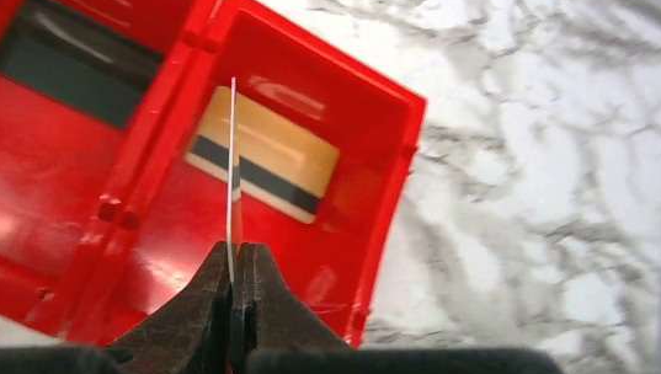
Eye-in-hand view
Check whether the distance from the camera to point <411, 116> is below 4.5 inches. no
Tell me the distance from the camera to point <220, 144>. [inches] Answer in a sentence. That's 12.3 inches.
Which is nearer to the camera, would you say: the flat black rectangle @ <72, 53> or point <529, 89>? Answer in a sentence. Pretty sure it's the flat black rectangle @ <72, 53>.
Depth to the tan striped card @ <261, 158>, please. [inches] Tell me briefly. 12.7 inches from the camera.
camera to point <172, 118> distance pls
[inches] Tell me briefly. Around 9.0 inches.
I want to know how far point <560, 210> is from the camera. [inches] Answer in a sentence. It's roughly 16.7 inches from the lens.
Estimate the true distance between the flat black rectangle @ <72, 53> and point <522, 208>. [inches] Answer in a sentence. They're about 12.7 inches apart.
